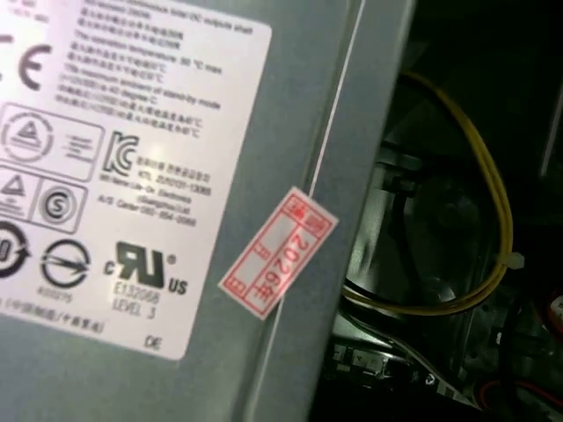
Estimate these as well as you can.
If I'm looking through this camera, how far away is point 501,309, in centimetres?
18.7cm
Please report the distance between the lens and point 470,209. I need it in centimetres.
19.7cm
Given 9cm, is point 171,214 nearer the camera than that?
yep
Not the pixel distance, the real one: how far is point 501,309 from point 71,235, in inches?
8.3in
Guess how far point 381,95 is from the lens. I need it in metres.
0.043m
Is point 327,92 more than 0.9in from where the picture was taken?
yep
